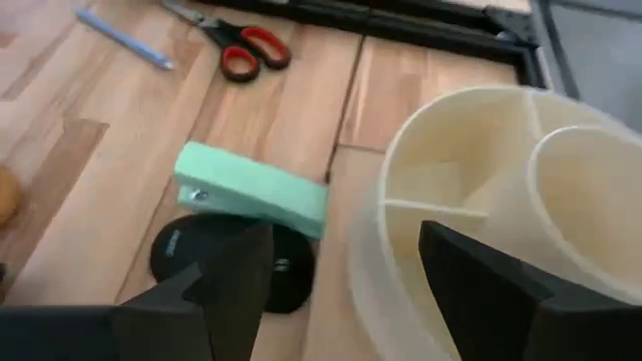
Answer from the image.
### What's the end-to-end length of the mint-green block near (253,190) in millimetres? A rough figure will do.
105 millimeters

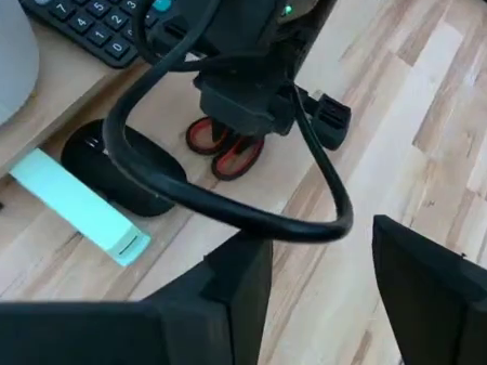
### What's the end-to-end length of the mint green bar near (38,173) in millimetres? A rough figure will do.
125 millimeters

